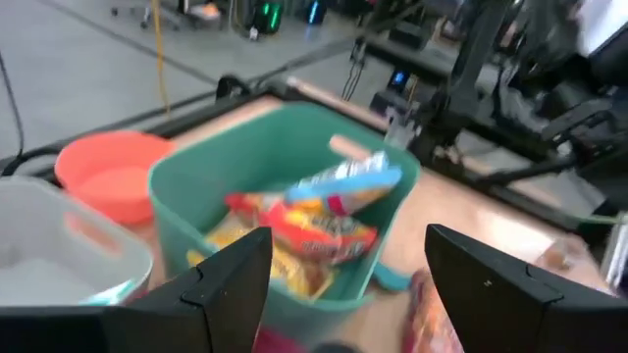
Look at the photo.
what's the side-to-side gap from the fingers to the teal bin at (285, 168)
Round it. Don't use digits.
left by two inches
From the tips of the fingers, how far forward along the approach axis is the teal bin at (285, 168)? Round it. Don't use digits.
thirteen inches
